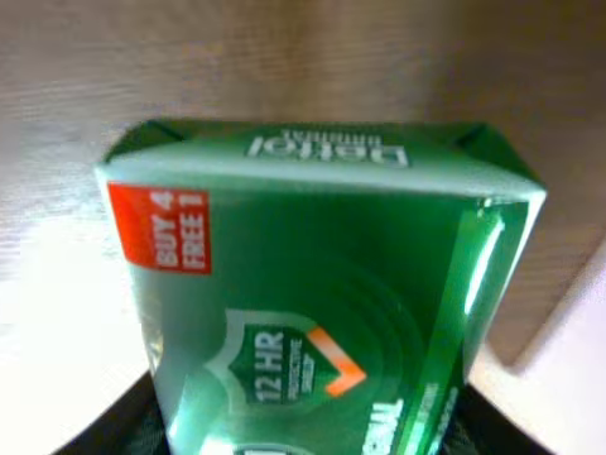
How far away from the viewer does the worktop at x=1, y=190 sit in cm? -> 11.2 centimeters.
What's the range from the camera to the green soap box at x=316, y=291 in cm? -> 5.1 centimeters.
So how far away from us is the spot at x=337, y=28 in this picture in cm? -> 8.8 centimeters.
Checking: how far is the spot at x=114, y=129 from my camera right now in cm? -> 10.2 centimeters.
The spot at x=381, y=396 or the spot at x=395, y=24, farther from camera? -> The spot at x=395, y=24.
